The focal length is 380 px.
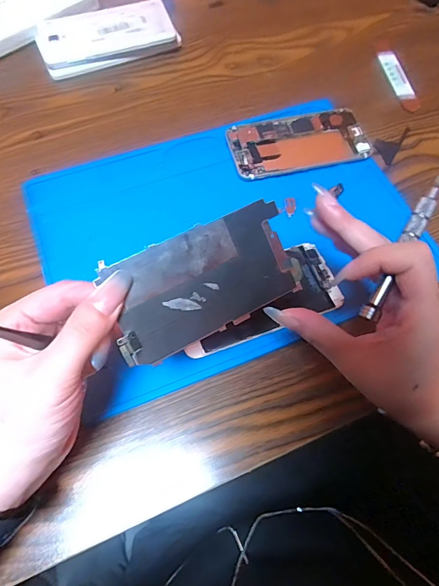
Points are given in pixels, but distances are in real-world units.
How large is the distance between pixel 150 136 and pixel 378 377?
30.5 centimetres

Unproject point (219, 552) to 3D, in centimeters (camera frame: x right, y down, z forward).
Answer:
(0.0, 20.7, 30.3)

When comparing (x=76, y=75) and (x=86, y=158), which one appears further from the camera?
(x=76, y=75)

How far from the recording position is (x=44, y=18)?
423 mm

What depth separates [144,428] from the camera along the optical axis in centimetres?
26.7

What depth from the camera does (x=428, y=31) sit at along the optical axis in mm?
472

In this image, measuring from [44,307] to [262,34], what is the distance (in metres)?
0.44

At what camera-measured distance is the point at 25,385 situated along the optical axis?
0.588 feet

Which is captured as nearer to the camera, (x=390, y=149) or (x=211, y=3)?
(x=390, y=149)

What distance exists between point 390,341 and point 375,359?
0.01 m

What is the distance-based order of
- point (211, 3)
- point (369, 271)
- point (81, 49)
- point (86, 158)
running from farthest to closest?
point (211, 3), point (81, 49), point (86, 158), point (369, 271)

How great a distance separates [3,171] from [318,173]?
0.29 meters

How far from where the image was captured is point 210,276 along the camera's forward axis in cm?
21.4

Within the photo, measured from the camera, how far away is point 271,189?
0.35m

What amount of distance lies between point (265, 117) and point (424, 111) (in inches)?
6.87

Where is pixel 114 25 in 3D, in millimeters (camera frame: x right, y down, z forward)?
(-116, -295, 419)

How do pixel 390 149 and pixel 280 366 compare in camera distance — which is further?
pixel 390 149

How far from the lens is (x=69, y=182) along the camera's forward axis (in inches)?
13.64

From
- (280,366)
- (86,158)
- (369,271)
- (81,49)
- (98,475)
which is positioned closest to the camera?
(369,271)

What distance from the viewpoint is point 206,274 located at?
0.21 metres

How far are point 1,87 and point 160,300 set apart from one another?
36.2cm

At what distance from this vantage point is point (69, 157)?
1.197 feet

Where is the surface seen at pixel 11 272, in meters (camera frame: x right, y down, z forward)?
(-0.171, -0.017, 0.312)
